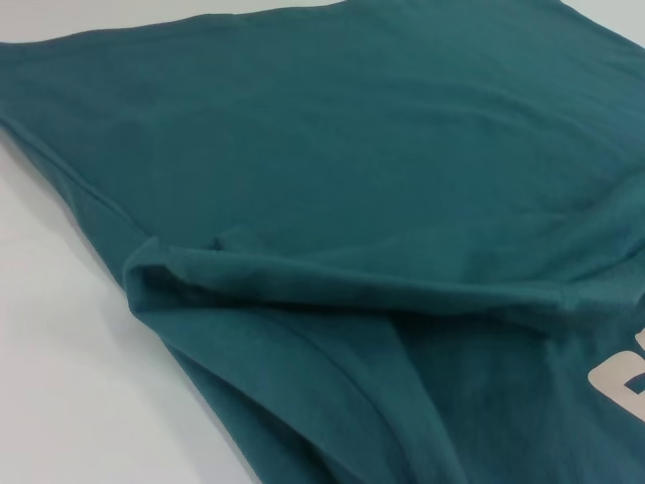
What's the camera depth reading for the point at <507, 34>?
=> 542 millimetres
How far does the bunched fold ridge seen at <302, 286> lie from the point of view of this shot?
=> 274 millimetres
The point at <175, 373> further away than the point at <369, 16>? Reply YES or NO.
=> NO
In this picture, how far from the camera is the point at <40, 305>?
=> 269 millimetres
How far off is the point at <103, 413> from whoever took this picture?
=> 234 millimetres
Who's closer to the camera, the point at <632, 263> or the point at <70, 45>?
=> the point at <632, 263>
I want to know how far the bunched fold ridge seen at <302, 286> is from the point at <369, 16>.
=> 346 millimetres
